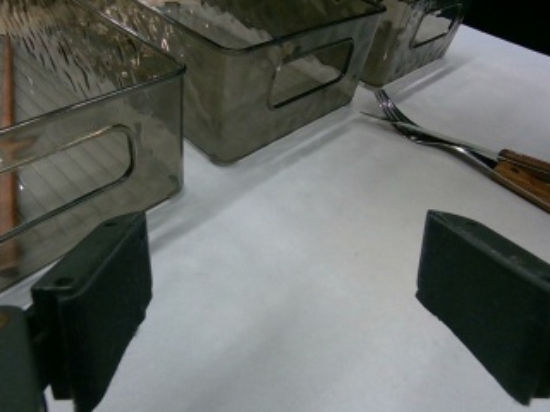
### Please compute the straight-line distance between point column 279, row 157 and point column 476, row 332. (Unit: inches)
7.4 inches

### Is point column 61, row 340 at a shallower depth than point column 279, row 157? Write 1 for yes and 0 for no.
1

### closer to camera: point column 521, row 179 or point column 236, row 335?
point column 236, row 335

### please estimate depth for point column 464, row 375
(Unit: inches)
6.5 inches

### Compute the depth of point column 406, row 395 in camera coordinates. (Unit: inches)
6.1 inches

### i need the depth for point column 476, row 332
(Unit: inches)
3.2 inches

